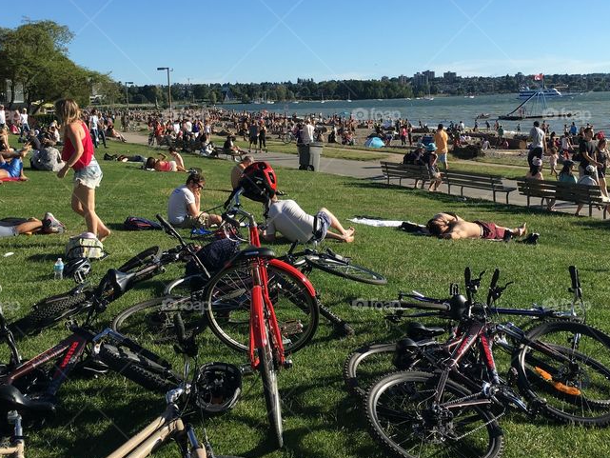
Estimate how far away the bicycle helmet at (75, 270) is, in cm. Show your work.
Edge pixels: (62, 271), (91, 271)
Real size ≈ 30.4 cm
Size in pixels = 91 - 62 = 29 px
Focal length ≈ 620 px
Distance from the camera = focal length · real size / size in pixels = 620 · 30.4 / 29 = 649.9 cm
